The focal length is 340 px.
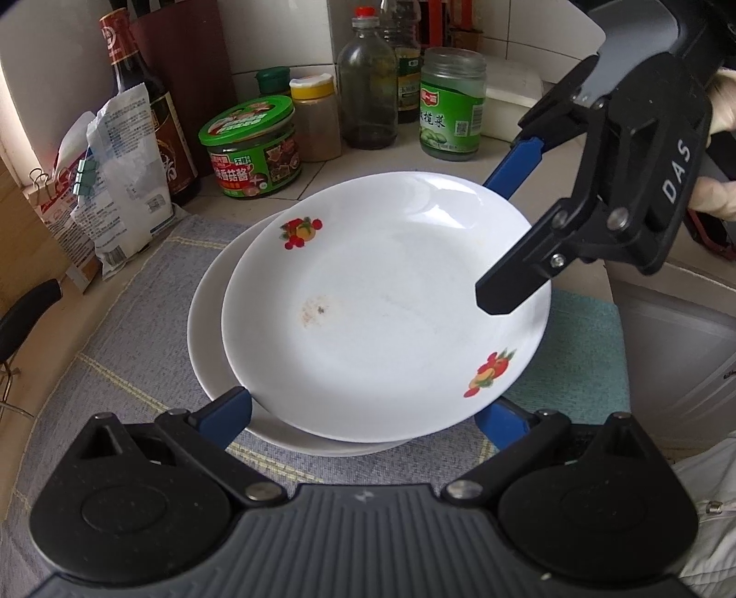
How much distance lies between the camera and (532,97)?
322 millimetres

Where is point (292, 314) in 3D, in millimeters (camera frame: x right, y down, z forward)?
(-40, 3, 189)

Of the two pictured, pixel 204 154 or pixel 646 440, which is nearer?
pixel 646 440

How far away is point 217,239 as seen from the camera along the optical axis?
28.9 cm

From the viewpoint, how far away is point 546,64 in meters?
0.52

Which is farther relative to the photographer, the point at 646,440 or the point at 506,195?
the point at 506,195

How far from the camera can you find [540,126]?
156 millimetres

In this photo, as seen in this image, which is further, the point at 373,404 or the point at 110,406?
the point at 110,406

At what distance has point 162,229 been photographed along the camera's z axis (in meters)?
0.30

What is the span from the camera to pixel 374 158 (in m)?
0.37

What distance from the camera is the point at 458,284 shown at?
18.6 centimetres

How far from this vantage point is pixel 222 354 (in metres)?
0.17

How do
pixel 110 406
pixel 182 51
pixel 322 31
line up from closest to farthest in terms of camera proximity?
pixel 110 406
pixel 182 51
pixel 322 31

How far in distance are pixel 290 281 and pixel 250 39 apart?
34.8 cm

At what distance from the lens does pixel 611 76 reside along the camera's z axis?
9.8 centimetres

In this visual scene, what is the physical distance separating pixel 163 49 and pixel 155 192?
163mm

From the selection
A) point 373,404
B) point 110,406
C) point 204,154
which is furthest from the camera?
point 204,154

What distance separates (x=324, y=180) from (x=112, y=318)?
0.817 ft

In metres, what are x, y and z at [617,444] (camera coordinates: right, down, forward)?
(0.073, 0.038, 0.073)

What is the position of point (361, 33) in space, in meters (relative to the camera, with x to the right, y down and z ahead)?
(-0.003, -0.291, 0.275)

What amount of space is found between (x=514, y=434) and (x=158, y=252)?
1.058ft

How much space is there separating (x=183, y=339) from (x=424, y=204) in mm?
192

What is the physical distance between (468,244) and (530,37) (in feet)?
2.22
